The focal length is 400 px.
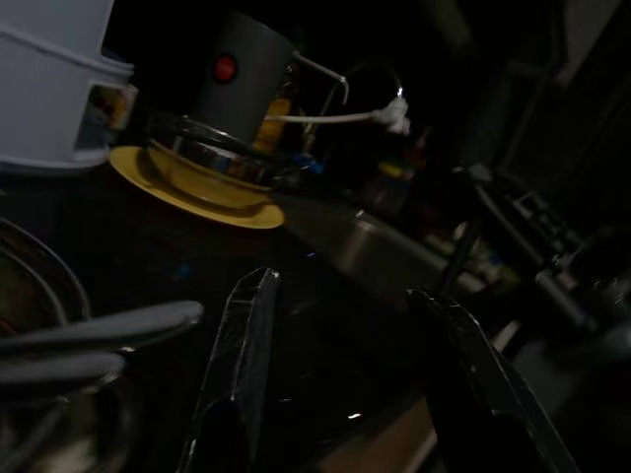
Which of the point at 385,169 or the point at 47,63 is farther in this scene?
the point at 385,169

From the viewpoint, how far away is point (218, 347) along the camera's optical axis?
74mm

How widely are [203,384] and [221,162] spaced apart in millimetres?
375

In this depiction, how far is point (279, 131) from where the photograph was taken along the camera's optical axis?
0.776m

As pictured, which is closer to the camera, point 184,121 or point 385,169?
point 184,121

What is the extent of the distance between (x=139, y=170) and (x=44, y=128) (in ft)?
0.414

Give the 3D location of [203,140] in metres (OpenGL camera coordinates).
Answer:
(-0.119, 0.095, -0.409)

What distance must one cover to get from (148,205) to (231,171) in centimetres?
9.0

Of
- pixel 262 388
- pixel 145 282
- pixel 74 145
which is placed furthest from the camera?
pixel 74 145

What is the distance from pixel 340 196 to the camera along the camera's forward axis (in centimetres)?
105.2

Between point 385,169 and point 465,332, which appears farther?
point 385,169

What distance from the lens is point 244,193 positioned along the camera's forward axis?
0.453 metres

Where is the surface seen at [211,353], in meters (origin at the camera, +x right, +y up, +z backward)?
(-0.020, -0.022, -0.072)

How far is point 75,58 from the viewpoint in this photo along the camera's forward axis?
0.324m

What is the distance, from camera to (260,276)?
101mm

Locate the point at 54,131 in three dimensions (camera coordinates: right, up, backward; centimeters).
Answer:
(-22.6, 8.6, -33.8)

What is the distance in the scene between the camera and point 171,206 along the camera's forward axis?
411 millimetres

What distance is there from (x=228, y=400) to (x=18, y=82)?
1.153 feet

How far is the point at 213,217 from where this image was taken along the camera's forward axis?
1.335 feet

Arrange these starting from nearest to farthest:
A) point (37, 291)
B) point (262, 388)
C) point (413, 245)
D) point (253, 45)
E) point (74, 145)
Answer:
point (262, 388)
point (37, 291)
point (74, 145)
point (253, 45)
point (413, 245)

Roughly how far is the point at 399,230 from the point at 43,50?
0.855 m

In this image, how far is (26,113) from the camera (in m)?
0.316

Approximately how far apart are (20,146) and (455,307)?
0.368 m
